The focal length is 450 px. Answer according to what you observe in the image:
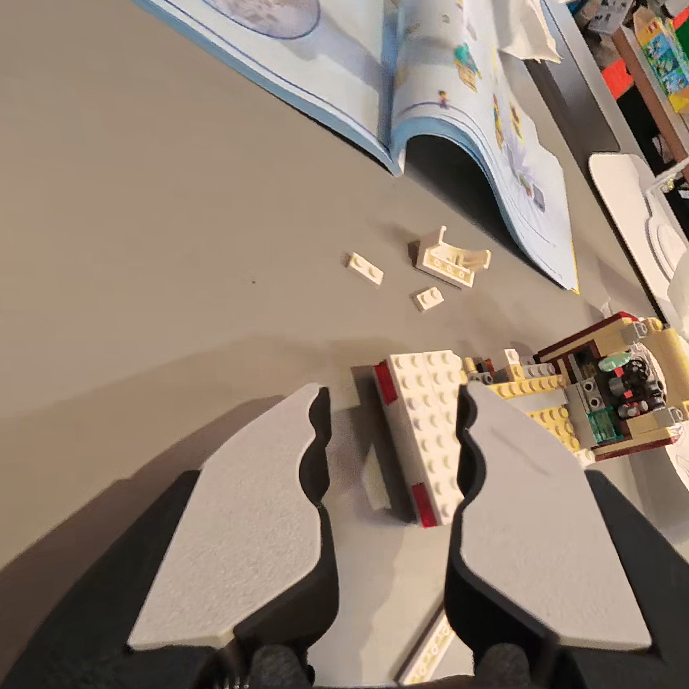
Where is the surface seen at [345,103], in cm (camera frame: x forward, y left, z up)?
(24.1, -0.3, 11.4)

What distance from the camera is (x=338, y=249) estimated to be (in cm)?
20.7

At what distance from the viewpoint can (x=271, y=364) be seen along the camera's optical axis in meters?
0.17

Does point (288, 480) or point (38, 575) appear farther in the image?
point (38, 575)

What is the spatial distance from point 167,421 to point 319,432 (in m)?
0.05

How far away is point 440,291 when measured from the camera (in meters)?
0.23

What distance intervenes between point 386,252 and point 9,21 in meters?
0.15

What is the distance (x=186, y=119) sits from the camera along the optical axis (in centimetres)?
19.5

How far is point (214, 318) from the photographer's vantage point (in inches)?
6.42

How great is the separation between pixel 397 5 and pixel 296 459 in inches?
13.03

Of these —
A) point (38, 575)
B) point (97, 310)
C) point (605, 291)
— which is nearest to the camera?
point (38, 575)

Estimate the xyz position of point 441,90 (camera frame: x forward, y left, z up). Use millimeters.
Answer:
(240, -50, 122)

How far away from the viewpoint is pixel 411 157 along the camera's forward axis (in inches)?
10.39

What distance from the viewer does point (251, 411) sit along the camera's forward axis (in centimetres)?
15.4

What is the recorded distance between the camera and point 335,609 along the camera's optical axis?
0.242 ft

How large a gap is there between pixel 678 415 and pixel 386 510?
0.13 meters

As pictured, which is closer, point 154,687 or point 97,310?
point 154,687

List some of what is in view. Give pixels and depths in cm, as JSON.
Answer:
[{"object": "long plate", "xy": [432, 645], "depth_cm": 14.2}]
